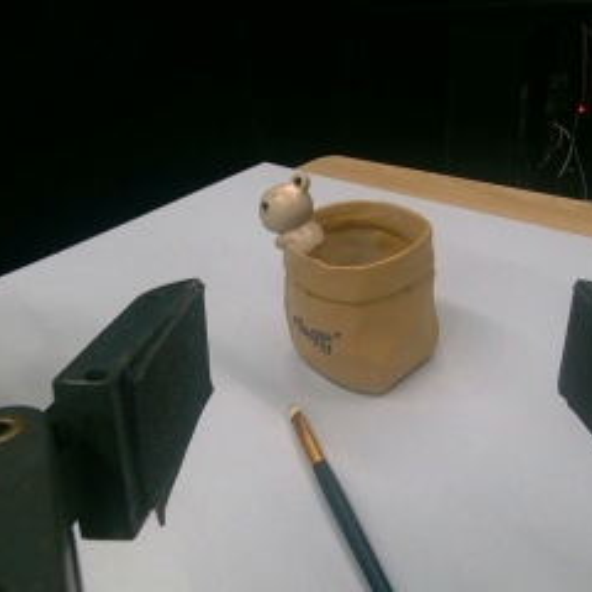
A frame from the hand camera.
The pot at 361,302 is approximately 0.075 m in width.
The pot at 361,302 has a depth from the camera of 0.245 m.
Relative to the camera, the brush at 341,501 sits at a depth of 0.218 m.
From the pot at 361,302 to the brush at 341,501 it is 0.086 m.
